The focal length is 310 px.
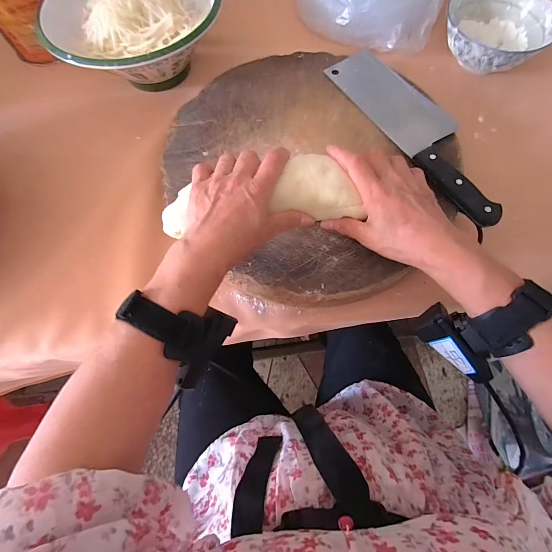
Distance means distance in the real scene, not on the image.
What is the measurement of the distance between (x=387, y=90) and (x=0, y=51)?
62.8cm

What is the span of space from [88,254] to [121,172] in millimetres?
117

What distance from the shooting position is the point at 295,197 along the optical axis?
29.2 cm

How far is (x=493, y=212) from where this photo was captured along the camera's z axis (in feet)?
1.010

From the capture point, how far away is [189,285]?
0.241 m

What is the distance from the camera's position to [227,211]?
267 millimetres

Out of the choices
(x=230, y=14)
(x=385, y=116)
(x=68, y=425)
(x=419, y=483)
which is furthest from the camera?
(x=230, y=14)

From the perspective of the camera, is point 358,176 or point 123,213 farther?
point 123,213

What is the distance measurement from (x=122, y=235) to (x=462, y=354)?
15.84 inches

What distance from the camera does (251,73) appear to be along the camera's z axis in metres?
0.407

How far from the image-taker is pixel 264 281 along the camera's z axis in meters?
0.319

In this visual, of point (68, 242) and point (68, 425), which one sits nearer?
point (68, 425)

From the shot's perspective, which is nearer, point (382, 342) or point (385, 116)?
point (385, 116)

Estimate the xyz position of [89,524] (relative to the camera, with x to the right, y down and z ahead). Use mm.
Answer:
(-102, 135, 183)

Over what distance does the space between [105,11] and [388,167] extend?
40.6 cm

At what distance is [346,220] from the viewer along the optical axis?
310mm

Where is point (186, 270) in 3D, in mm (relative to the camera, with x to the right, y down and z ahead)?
(-69, -6, 241)

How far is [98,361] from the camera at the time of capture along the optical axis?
0.218 metres

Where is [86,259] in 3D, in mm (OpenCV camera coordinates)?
(-234, -24, 390)

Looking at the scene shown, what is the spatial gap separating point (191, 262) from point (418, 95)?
359mm

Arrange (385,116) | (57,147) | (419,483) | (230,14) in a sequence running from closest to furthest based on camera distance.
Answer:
(419,483) → (385,116) → (57,147) → (230,14)

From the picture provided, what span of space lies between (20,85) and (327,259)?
548 millimetres

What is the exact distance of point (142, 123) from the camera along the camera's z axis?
1.440 feet
